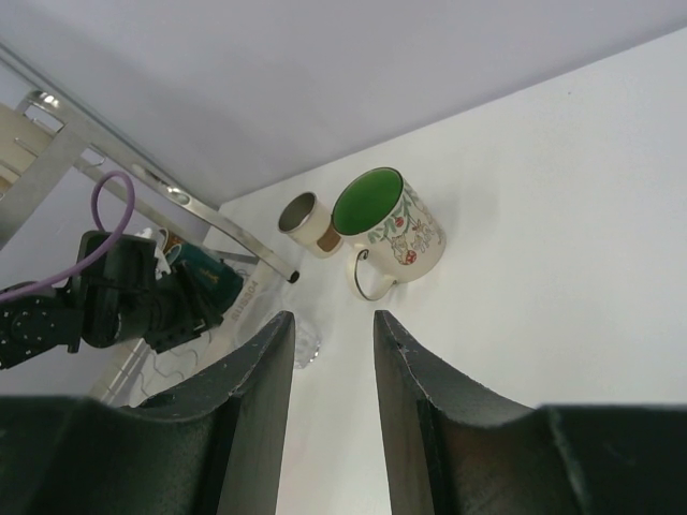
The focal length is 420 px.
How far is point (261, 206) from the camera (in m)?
0.911
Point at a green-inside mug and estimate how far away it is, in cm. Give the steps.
Location: (402, 256)
Edge pixels: (355, 180), (408, 281)
Apparent size = √((408 - 355)² + (281 - 180)²) = 114 px
Actual size ≈ 14.3 cm
Distance = focal length × actual size / apparent size = 420 × 14.3 / 114 = 52.7 cm
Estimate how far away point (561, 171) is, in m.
0.482
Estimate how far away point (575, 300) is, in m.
0.390
